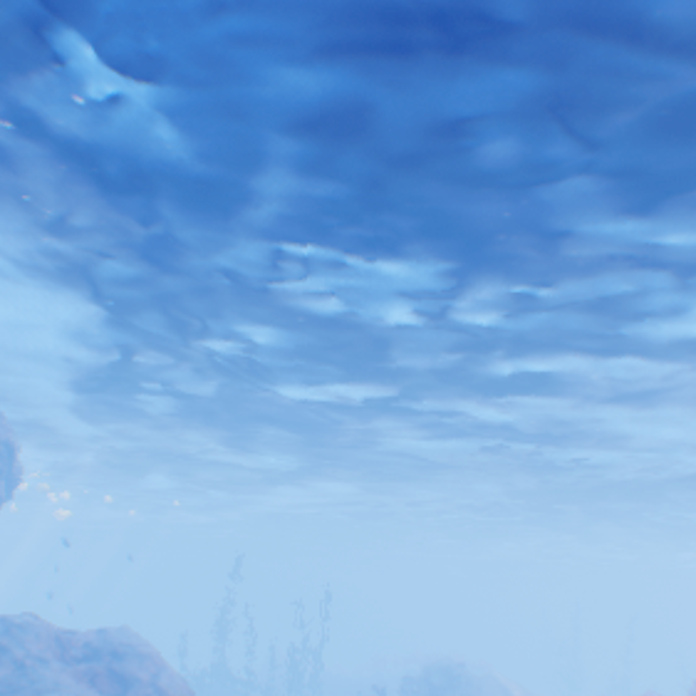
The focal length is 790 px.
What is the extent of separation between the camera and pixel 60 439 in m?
33.9

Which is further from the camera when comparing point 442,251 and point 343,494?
point 343,494

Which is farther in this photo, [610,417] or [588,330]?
[610,417]

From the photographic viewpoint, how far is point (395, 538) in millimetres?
64865

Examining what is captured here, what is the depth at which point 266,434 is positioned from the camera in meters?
30.3

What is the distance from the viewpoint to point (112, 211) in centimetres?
1432

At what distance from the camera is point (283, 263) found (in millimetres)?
15852

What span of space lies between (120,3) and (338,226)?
5482 millimetres

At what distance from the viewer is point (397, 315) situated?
59.0 feet

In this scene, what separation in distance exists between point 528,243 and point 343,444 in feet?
58.6

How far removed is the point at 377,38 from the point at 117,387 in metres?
17.8

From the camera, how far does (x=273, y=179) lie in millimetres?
13001

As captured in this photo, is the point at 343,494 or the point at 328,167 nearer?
the point at 328,167

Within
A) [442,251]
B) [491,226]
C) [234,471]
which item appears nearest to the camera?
[491,226]

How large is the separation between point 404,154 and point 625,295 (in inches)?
254

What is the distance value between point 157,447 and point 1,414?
992 centimetres

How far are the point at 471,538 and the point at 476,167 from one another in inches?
2057

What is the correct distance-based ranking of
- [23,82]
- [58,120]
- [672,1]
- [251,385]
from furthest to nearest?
[251,385]
[58,120]
[23,82]
[672,1]

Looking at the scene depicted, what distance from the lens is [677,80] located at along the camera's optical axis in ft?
33.9

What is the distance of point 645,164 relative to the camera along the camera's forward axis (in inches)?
472

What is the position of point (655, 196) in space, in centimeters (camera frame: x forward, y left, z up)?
(1278, -467, 217)

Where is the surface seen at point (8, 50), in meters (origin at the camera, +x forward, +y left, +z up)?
(10.57, 4.24, 3.57)

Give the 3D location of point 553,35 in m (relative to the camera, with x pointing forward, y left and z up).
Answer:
(9.77, -2.31, 3.40)
